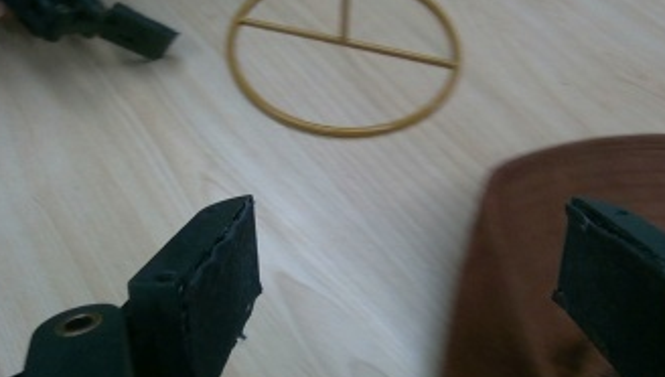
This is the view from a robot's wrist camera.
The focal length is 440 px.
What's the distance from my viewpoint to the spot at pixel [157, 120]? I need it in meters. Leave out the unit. 0.273
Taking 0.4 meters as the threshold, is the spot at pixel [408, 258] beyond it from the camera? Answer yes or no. no
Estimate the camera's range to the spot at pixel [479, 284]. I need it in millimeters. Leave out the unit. 174
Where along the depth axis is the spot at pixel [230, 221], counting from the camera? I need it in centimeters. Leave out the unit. 8.8
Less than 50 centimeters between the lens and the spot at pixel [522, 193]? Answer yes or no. yes
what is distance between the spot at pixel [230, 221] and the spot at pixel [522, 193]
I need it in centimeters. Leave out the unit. 17.3
